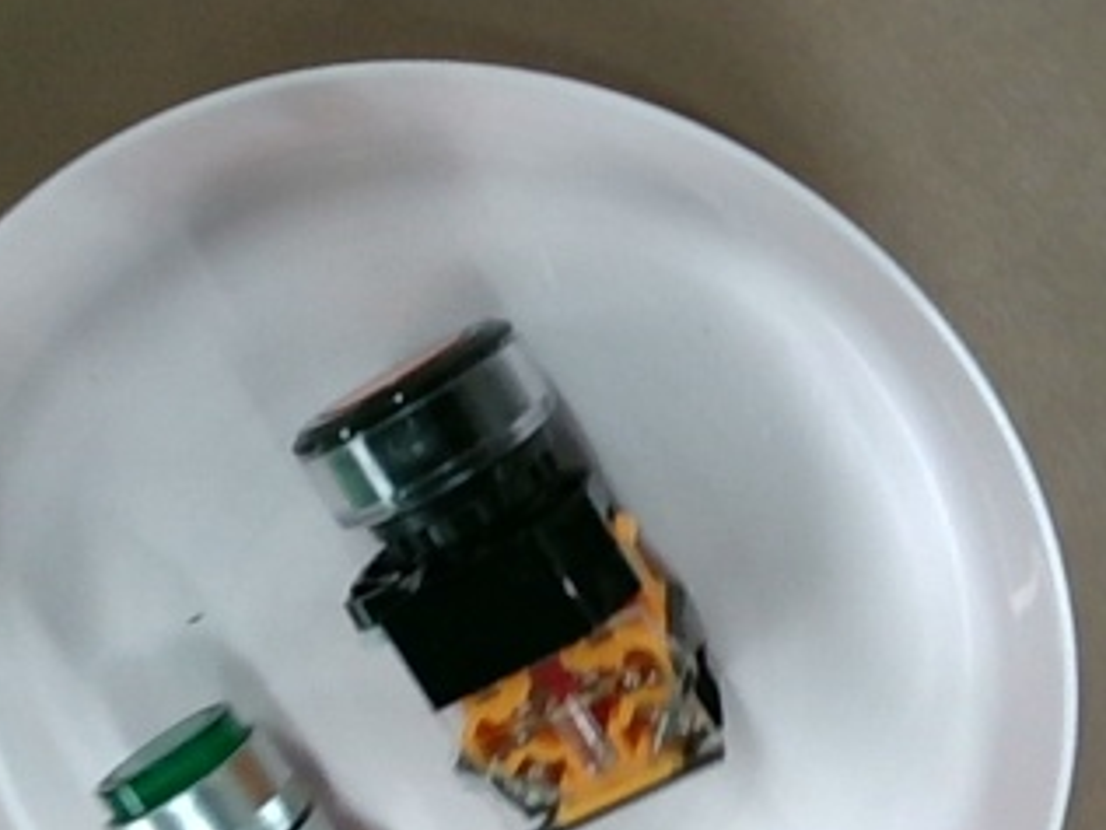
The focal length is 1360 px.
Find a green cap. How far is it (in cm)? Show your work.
Pixel: (197, 747)
Opposite edges: (110, 804), (235, 720)
Apparent size = √((235 − 110)² + (804 − 720)²) = 151 px
True size ≈ 2.1 cm
Distance = focal length × true size ÷ apparent size = 1360 × 2.1 ÷ 151 = 18.9 cm
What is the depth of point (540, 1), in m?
0.19
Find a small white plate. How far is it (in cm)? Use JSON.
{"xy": [89, 541], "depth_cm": 21.3}
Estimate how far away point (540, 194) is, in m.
0.19
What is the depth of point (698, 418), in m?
0.20
